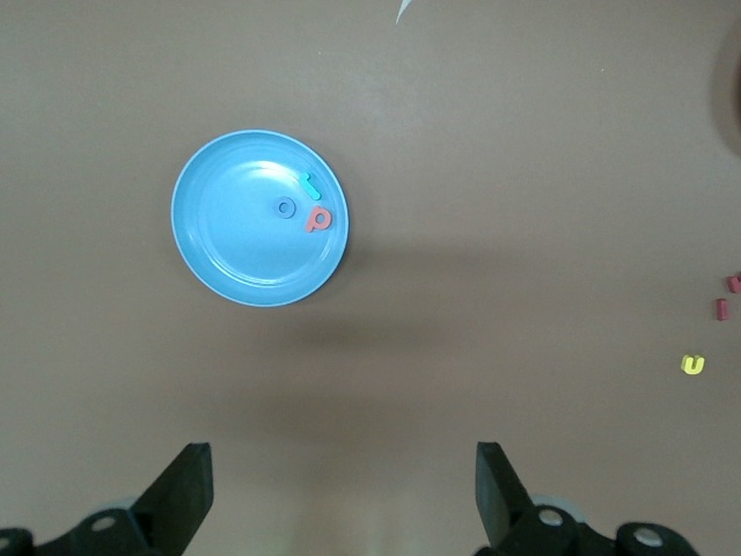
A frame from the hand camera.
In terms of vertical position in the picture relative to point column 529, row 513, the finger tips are further up.
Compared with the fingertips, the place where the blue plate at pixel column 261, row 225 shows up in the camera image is higher.
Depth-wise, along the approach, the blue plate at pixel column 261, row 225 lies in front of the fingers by 36.7 cm.
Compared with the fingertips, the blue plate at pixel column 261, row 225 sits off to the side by 12.2 cm to the left.
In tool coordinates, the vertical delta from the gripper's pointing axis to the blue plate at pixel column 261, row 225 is 9.8 cm up.
